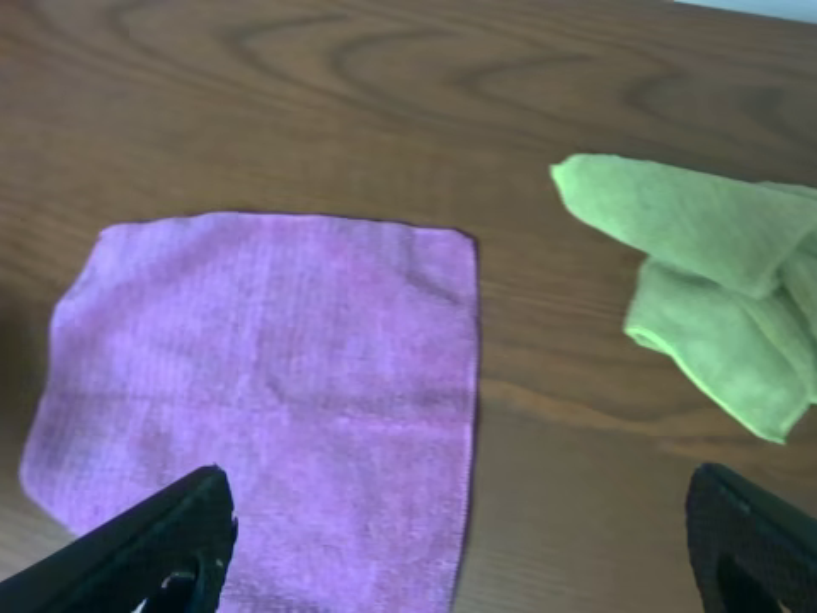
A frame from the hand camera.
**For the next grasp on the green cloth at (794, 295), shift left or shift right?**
right

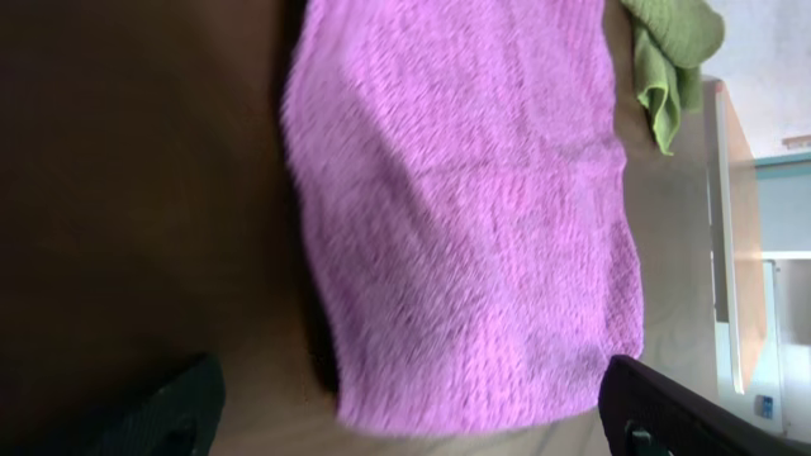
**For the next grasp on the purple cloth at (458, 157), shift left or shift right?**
right

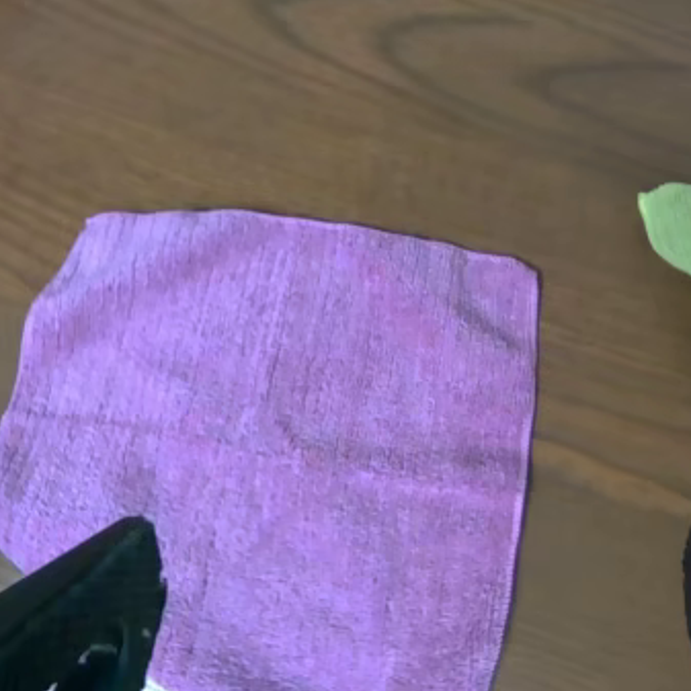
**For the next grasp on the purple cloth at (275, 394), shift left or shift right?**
left

